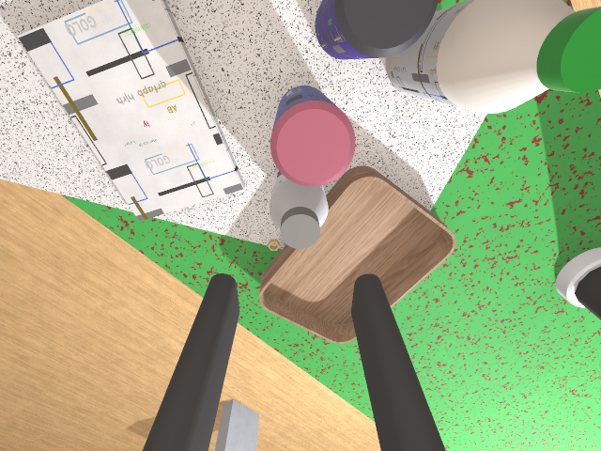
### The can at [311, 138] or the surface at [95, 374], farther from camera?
surface at [95, 374]

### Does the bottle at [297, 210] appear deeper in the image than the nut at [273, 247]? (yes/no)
no

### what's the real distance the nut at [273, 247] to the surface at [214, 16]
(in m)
0.241

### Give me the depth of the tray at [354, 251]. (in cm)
37.6

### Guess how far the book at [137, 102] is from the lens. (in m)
0.277

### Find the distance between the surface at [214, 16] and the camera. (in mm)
256

